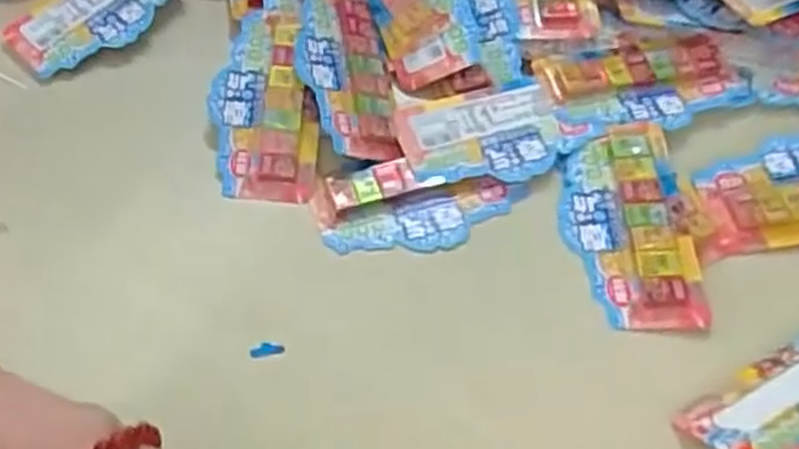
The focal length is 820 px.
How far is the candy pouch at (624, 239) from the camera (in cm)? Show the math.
Opposite edges: (610, 128), (673, 331)
Physical size ≈ 13.9 cm
Apparent size = √((673 − 610)² + (331 − 128)²) = 213 px
Depth = focal length × physical size / apparent size = 820 × 13.9 / 213 = 53.5 cm
